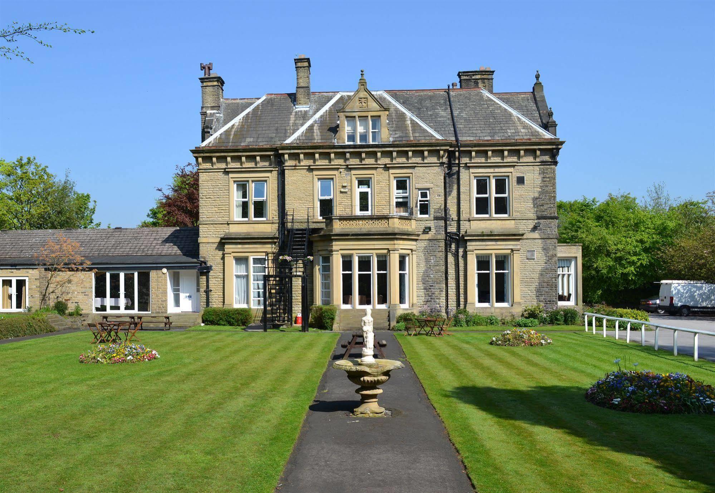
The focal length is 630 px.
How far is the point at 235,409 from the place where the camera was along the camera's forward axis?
11.6 m

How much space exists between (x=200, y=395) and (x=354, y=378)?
3513mm

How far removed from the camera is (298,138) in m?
30.9

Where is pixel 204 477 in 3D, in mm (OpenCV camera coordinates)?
(-1962, 2952, 8016)

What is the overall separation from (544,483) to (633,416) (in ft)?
14.1

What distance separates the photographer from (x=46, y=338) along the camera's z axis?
2303cm

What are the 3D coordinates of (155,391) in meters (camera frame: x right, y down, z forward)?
(-4.26, 3.05, 13.19)

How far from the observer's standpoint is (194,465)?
27.7 feet

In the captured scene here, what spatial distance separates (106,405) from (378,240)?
17.9 m

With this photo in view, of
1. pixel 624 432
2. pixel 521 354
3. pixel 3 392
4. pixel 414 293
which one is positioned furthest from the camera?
pixel 414 293

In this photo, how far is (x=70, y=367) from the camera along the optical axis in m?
16.1

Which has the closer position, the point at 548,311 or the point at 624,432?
the point at 624,432

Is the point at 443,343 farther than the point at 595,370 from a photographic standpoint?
Yes

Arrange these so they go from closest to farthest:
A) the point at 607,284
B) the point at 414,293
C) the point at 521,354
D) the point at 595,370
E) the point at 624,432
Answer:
the point at 624,432 → the point at 595,370 → the point at 521,354 → the point at 414,293 → the point at 607,284

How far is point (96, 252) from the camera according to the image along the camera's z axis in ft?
109

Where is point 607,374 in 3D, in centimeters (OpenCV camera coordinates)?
(518, 265, 1301)

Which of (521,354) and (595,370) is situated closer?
(595,370)

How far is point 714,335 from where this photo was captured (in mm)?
16453

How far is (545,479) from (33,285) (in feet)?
98.6

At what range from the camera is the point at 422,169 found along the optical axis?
99.8ft

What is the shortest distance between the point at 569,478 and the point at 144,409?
24.9 ft

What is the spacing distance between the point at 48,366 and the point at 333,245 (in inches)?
577

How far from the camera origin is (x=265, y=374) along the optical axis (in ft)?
50.3
